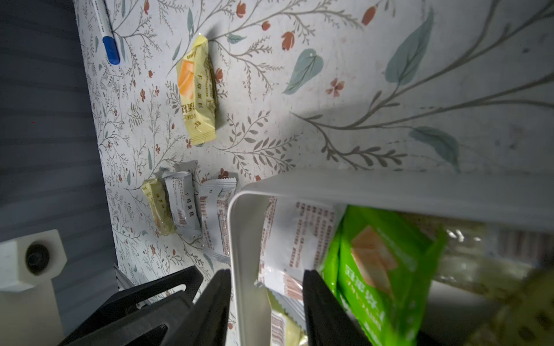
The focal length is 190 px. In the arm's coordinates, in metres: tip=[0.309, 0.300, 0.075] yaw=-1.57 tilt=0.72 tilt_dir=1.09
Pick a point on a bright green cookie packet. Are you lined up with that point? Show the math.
Bright green cookie packet: pixel (389, 256)
Spot straight below the gripper: (287, 263)
Offset right in the image: about 0.046 m
Offset up in the image: about 0.019 m
Image right, in the arm's axes = (cos(yaw), sin(yaw)) = (cos(-1.57), sin(-1.57)) = (0.001, -1.000)
Image up, in the arm's axes = (-sin(yaw), cos(yaw)) = (1.000, 0.001)
Move = offset right * image right + offset up * image up = 0.046 * (0.001, -1.000) + 0.019 * (1.000, 0.001) = (0.019, -0.046) m
Target = tip + move = (0.309, 0.300) + (0.019, -0.046) = (0.328, 0.254) m
Length of the move = sqrt(0.019^2 + (-0.046)^2) = 0.050 m
Lined up (within 0.02 m)? 0.050 >= 0.02, so no
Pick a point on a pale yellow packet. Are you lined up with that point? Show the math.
Pale yellow packet: pixel (195, 71)
Spot straight below the gripper: (287, 263)
Offset right in the image: about -0.115 m
Offset up in the image: about 0.118 m
Image right, in the arm's axes = (cos(yaw), sin(yaw)) = (cos(-1.57), sin(-1.57)) = (0.001, -1.000)
Image up, in the arm's axes = (-sin(yaw), cos(yaw)) = (1.000, 0.001)
Move = offset right * image right + offset up * image up = -0.115 * (0.001, -1.000) + 0.118 * (1.000, 0.001) = (0.118, 0.115) m
Target = tip + move = (0.309, 0.300) + (0.118, 0.115) = (0.427, 0.415) m
Length of the move = sqrt(0.118^2 + 0.115^2) = 0.165 m
Lined up (within 0.02 m)? 0.165 >= 0.02, so no
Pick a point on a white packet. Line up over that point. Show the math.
White packet: pixel (216, 191)
Spot straight below the gripper: (287, 263)
Offset right in the image: about -0.104 m
Offset up in the image: about 0.013 m
Image right, in the arm's axes = (cos(yaw), sin(yaw)) = (cos(-1.57), sin(-1.57)) = (0.001, -1.000)
Image up, in the arm's axes = (-sin(yaw), cos(yaw)) = (1.000, 0.001)
Move = offset right * image right + offset up * image up = -0.104 * (0.001, -1.000) + 0.013 * (1.000, 0.001) = (0.013, 0.104) m
Target = tip + move = (0.309, 0.300) + (0.013, 0.104) = (0.322, 0.404) m
Length of the move = sqrt(0.013^2 + 0.104^2) = 0.105 m
Lined up before the move (within 0.02 m)? 0.105 >= 0.02, so no
